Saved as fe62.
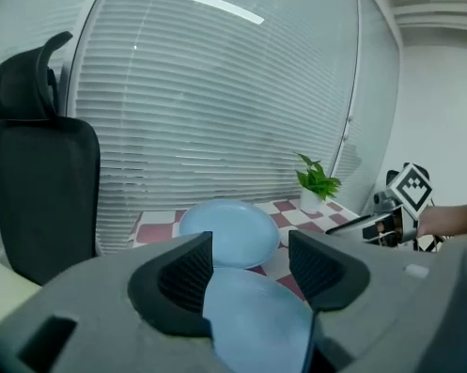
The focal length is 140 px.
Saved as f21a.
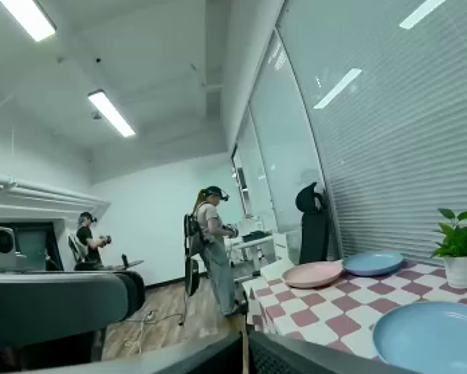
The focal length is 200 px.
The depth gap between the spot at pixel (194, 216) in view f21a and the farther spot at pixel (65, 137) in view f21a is 114.1 centimetres.
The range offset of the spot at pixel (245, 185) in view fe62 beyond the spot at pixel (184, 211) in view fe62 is 8.8 centimetres.
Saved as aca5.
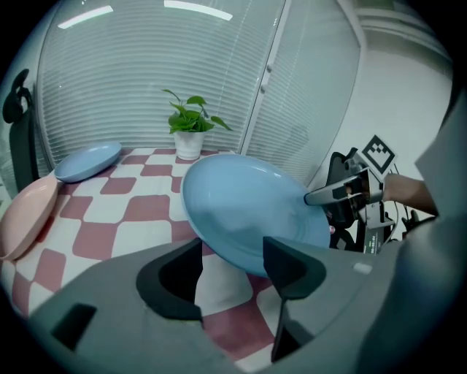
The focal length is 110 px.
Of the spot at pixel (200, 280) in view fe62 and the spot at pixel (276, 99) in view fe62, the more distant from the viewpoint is the spot at pixel (276, 99) in view fe62.
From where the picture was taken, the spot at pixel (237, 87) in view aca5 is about 38.2 centimetres away.
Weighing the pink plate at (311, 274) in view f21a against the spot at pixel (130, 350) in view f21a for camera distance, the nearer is the pink plate at (311, 274) in view f21a.
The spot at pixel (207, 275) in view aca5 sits 11.4 centimetres from the camera.
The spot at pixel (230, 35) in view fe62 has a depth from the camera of 26.8 centimetres.
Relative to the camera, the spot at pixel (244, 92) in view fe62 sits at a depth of 36.7 centimetres.
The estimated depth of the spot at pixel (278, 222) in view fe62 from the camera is 45.0 centimetres.
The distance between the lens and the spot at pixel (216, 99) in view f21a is 389.7 centimetres.
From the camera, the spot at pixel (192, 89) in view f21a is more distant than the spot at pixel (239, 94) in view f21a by 87.4 centimetres.
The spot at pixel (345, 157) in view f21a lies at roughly 99.5 centimetres from the camera.
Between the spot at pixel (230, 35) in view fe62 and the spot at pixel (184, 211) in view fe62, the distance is 54.5 centimetres.
